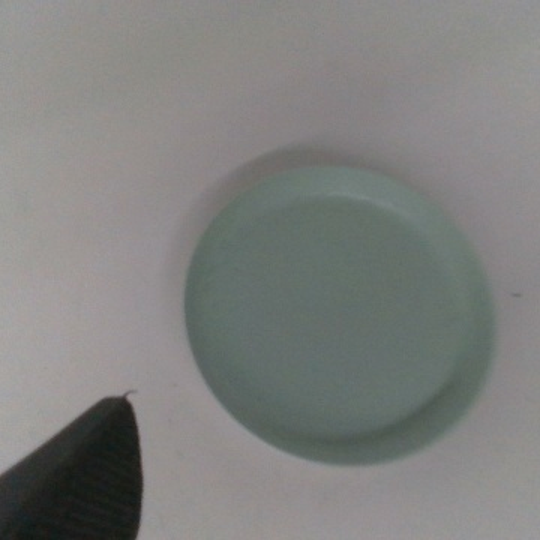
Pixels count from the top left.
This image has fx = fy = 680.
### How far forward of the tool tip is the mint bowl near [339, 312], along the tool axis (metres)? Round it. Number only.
0.27

